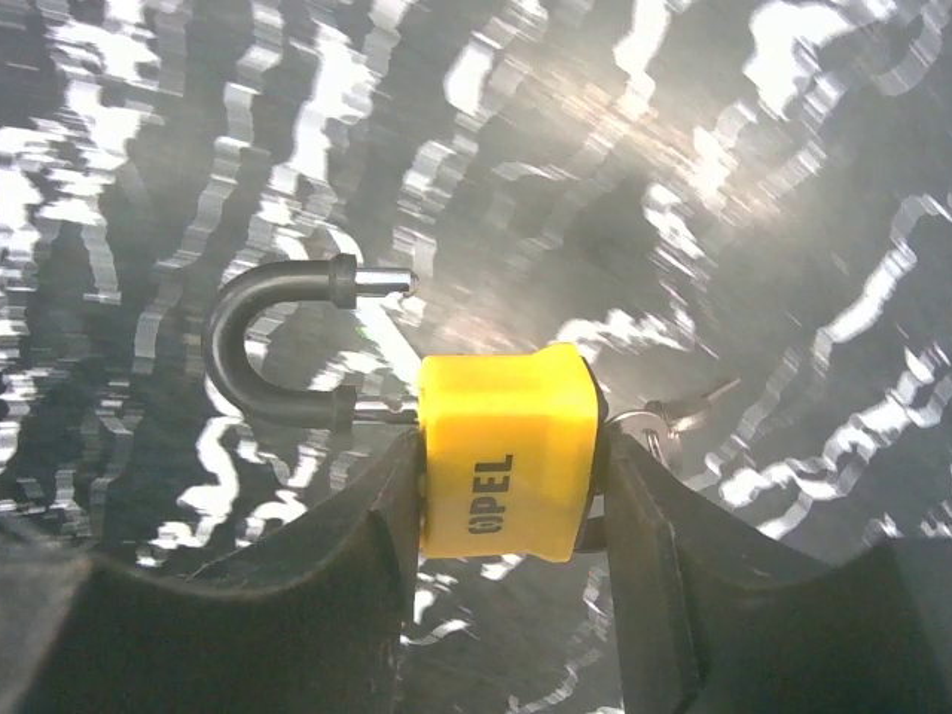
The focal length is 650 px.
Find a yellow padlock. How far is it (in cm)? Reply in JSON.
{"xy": [507, 405], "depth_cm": 12.9}
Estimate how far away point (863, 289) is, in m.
0.281
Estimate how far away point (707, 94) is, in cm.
26.8
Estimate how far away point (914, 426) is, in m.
0.294
